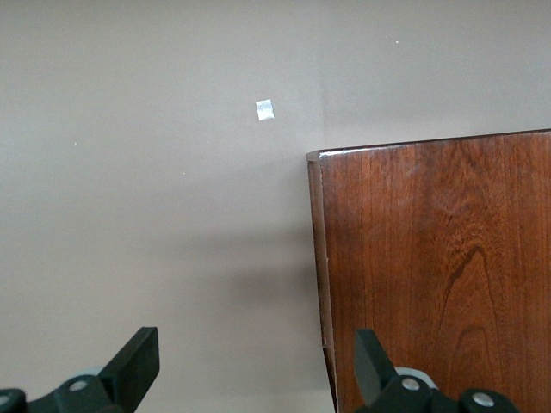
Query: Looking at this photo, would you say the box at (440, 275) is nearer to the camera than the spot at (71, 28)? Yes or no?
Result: Yes.
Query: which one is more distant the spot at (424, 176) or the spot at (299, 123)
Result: spot at (299, 123)
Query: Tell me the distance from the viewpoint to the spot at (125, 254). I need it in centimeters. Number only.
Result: 56.4
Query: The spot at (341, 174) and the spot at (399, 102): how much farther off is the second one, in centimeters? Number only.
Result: 18.9
